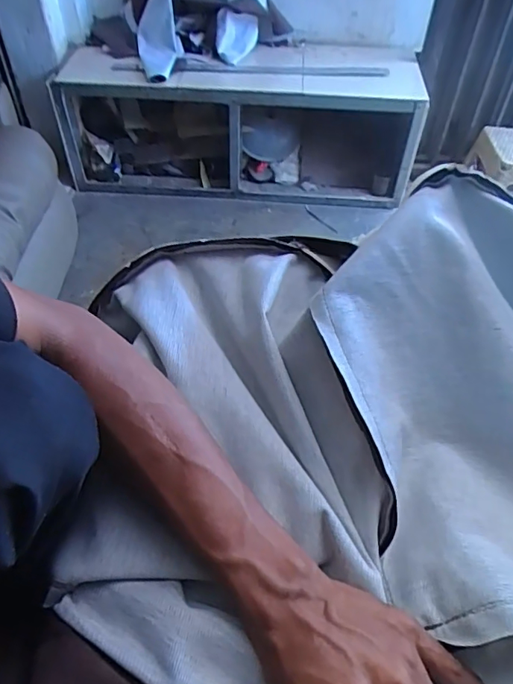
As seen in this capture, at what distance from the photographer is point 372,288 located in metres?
0.42

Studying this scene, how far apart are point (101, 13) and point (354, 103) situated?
852mm

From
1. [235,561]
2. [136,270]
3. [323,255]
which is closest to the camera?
[235,561]

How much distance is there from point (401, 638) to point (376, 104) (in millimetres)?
1595

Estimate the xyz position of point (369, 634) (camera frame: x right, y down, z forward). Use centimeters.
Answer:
(6.7, 17.3, 30.4)

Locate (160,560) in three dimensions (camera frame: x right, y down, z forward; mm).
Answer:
(-66, 151, 354)

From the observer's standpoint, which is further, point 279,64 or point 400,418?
point 279,64

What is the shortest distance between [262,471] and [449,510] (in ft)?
0.45

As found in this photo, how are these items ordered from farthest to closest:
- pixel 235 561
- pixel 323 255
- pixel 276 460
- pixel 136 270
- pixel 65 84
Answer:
1. pixel 65 84
2. pixel 136 270
3. pixel 323 255
4. pixel 276 460
5. pixel 235 561

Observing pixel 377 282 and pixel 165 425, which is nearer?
pixel 165 425

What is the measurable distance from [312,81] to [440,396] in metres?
1.40

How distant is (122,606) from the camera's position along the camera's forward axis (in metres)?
0.34

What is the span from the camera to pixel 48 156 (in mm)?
1303

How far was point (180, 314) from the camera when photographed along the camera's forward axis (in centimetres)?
49.6

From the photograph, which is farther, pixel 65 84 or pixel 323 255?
pixel 65 84

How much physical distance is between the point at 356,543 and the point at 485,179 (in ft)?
1.02

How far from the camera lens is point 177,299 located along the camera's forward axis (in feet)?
1.66

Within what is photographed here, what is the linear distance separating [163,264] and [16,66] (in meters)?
1.46

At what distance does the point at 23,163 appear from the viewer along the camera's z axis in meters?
1.20

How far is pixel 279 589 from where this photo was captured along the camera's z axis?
1.054 ft

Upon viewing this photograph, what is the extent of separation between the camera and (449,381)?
0.42 meters

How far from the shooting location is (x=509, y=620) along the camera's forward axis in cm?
31.0

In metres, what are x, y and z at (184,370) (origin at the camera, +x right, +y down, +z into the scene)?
(-0.063, 0.025, 0.448)
